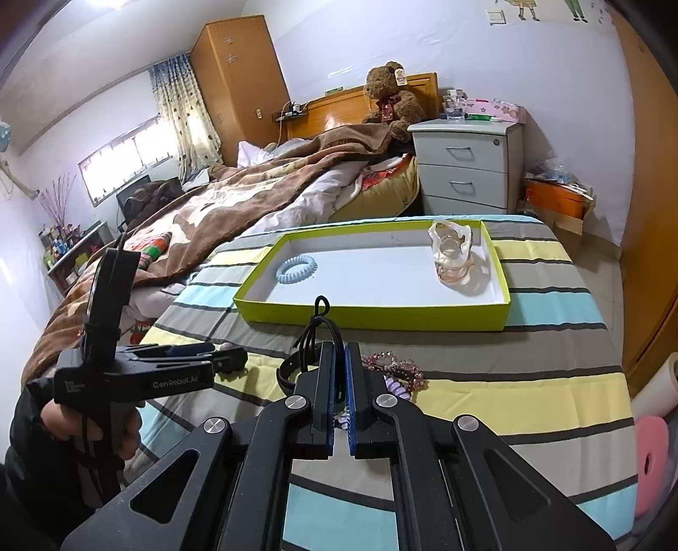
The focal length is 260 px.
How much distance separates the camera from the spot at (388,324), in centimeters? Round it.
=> Approx. 23 cm.
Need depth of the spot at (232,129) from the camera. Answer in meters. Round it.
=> Approx. 1.90 m.
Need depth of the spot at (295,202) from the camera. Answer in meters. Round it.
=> Approx. 0.73 m.
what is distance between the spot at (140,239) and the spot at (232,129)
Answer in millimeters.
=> Approx. 1308 mm.
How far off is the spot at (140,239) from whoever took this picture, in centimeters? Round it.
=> Approx. 127 cm.
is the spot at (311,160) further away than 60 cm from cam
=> Yes.
